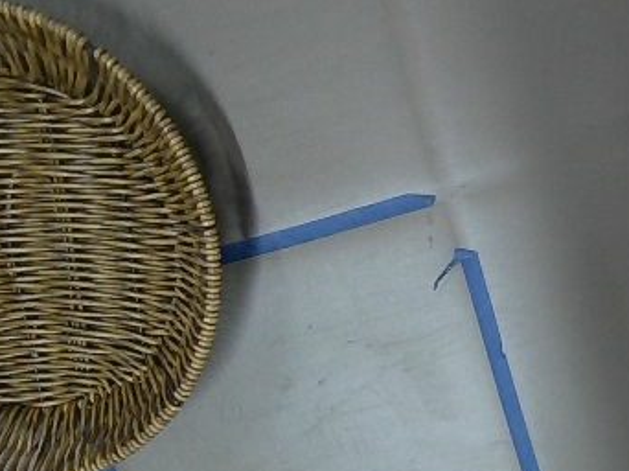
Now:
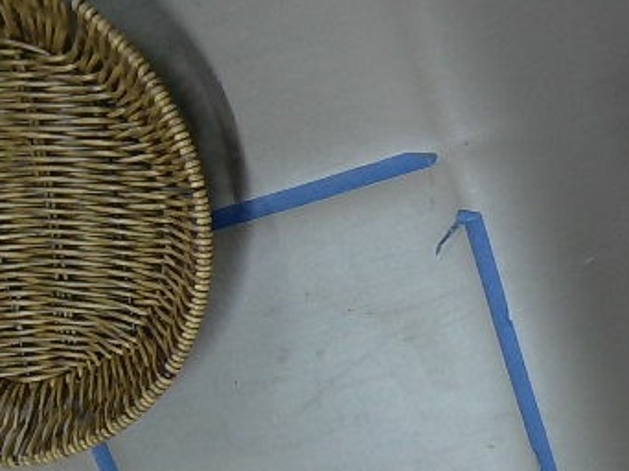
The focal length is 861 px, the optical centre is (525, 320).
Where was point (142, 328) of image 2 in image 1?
[152, 357]
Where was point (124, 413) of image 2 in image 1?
[133, 438]
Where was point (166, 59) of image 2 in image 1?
[181, 105]
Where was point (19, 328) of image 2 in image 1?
[34, 355]
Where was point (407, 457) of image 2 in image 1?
out of view
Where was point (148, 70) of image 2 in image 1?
[164, 116]
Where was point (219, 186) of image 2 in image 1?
[229, 223]
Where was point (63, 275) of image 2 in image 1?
[78, 305]
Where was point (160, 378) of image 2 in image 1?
[169, 405]
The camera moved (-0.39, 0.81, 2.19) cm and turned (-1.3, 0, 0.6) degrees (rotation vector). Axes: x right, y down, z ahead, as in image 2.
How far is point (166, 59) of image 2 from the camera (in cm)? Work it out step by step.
In image 1: (181, 105)
Lens distortion: small
Without the rotation = (181, 105) rotated by (1.3, 0, -0.6) degrees = (177, 88)
Disparity in y = 88 - 59 = 29 px
Pixels from centre = 88 - 320 = -232 px
Depth = (focal length * move down - pixels from centre * move ahead) / disparity = (861 * 0.81 - (-232) * 2.19) / 29 = (697.41 - (-508.08)) / 29 = 1205.49 / 29 = 41.6 cm
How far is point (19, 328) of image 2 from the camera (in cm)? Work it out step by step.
In image 1: (34, 355)
Lens distortion: small
Without the rotation = (34, 355) rotated by (1.3, 0, -0.6) degrees = (35, 341)
Disparity in x = 35 - 19 = 16 px
Pixels from centre = 35 - 525 = -490 px
Depth = (focal length * move right - pixels from centre * move ahead) / disparity = (861 * (-0.39) - (-490) * 2.19) / 16 = (-335.79 - (-1073.1)) / 16 = 737.31 / 16 = 46.1 cm
